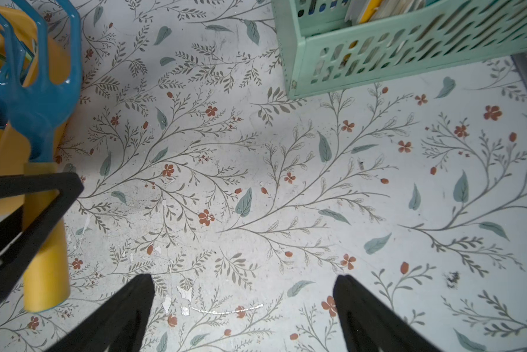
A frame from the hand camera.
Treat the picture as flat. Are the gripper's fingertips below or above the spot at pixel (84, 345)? above
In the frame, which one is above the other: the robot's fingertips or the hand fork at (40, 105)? the hand fork at (40, 105)
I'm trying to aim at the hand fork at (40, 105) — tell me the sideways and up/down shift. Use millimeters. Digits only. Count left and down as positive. +162, -63
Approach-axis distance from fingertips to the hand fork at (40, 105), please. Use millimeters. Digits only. 96
